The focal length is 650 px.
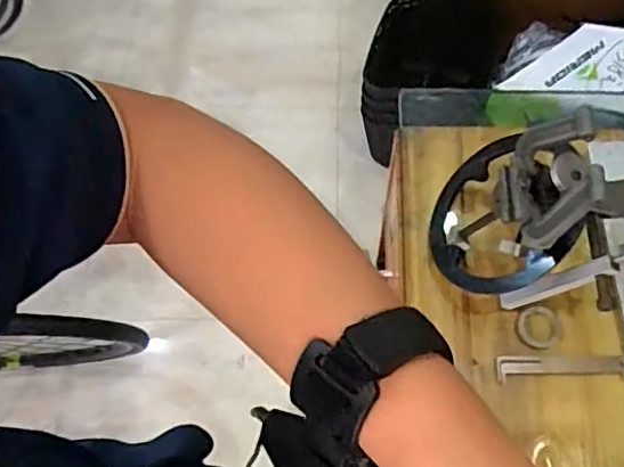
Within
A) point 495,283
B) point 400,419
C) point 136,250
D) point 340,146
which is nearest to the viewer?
point 400,419

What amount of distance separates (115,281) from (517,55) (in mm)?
1041

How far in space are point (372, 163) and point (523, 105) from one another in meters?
0.92

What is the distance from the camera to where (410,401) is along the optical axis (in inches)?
8.94

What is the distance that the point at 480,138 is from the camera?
753 millimetres

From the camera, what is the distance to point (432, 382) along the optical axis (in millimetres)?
230

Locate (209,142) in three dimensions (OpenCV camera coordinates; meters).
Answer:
(-0.050, -0.044, 0.316)

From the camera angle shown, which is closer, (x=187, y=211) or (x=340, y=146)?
(x=187, y=211)

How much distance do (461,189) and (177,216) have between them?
505 mm

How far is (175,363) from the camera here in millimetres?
1486

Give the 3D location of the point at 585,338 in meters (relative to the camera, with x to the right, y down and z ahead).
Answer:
(0.287, 0.111, 0.668)

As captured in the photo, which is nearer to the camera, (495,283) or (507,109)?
(495,283)

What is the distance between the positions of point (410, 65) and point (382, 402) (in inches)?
61.77

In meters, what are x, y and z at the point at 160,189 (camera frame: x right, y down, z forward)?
(-0.071, -0.021, 0.308)

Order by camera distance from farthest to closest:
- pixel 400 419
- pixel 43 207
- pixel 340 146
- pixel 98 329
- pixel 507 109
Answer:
pixel 340 146, pixel 98 329, pixel 507 109, pixel 43 207, pixel 400 419

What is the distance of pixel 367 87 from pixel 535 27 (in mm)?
383

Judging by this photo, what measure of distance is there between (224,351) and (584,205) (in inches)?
42.29

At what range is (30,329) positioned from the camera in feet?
3.09

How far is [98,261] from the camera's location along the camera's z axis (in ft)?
5.00

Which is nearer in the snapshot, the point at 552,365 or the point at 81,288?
the point at 552,365

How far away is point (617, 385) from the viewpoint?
653 millimetres

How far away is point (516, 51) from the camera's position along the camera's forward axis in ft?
4.51

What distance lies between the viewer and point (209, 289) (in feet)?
1.01
